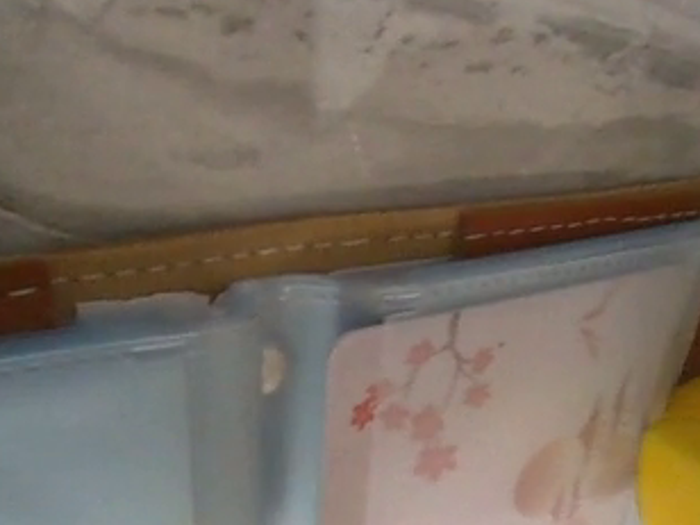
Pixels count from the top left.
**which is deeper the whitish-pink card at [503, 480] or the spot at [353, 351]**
The whitish-pink card at [503, 480].

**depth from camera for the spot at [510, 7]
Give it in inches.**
~3.8 inches.

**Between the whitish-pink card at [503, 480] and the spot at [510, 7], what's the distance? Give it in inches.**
~2.3 inches.

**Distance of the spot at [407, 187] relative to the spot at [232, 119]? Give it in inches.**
~0.9 inches.

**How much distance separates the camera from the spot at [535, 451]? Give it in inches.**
~4.5 inches.

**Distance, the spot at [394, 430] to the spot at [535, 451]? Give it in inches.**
~1.0 inches.

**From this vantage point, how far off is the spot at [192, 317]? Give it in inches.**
~3.4 inches.

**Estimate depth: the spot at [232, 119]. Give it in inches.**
~3.4 inches.

